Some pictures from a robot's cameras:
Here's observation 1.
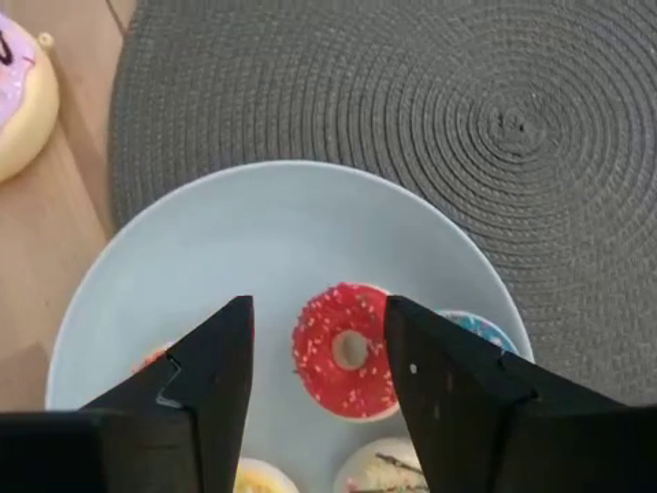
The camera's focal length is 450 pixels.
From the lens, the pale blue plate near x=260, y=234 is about 193 mm away.
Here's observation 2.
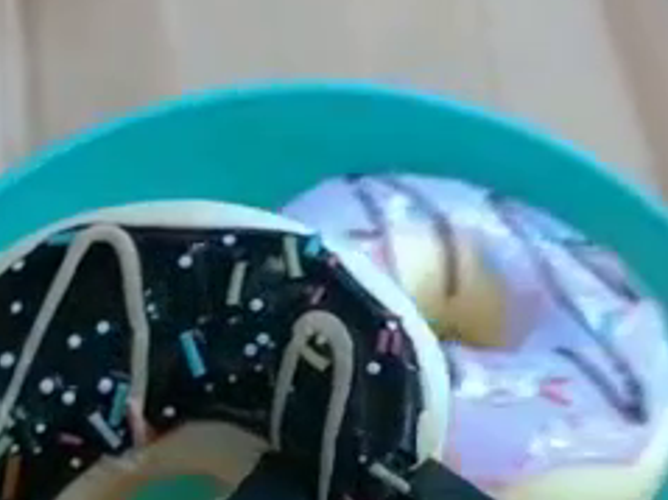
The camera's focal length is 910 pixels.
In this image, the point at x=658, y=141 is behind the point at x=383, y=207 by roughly 56 mm.
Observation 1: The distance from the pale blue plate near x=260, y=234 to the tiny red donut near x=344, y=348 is 64 mm.
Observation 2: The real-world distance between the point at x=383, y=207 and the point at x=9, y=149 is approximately 88 mm.
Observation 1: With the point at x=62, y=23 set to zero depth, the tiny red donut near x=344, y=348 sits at -50 mm.
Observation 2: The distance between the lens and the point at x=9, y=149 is 204 mm.
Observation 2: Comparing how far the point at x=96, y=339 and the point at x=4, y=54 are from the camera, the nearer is the point at x=96, y=339.
